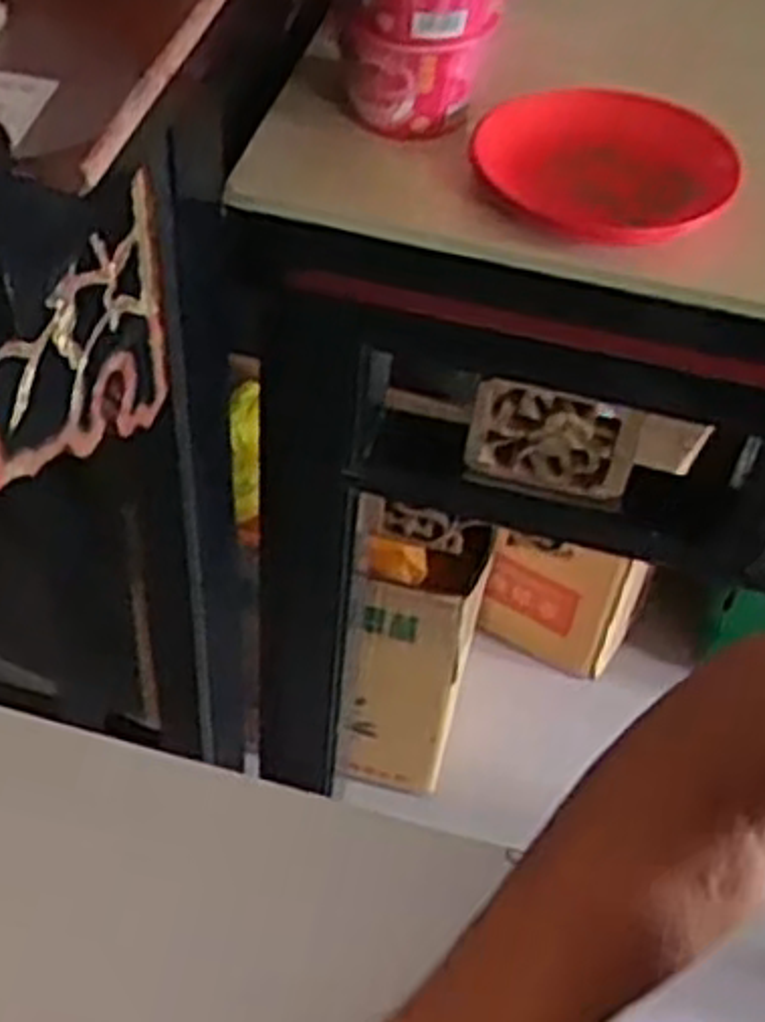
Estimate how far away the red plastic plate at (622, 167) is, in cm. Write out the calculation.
Edges: (469, 146), (740, 186)
True size ≈ 15.6 cm
Size in the image = √((740 - 469)² + (186 - 146)²) = 274 px
Focal length ≈ 1280 px
Depth = focal length × true size / size in the image = 1280 × 15.6 / 274 = 72.9 cm
